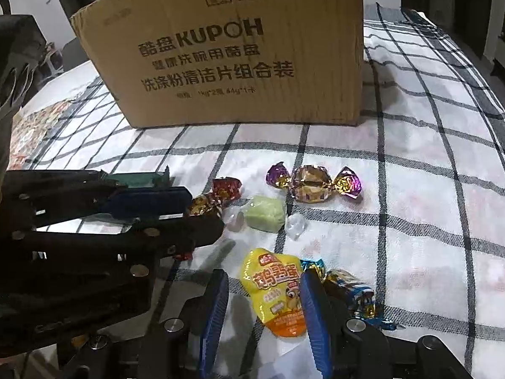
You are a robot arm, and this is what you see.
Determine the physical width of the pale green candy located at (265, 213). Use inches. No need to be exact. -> 1 in
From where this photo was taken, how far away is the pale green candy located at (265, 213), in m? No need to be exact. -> 0.15 m
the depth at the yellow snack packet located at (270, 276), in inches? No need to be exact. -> 5 in
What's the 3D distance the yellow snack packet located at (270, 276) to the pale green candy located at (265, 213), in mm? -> 43 mm
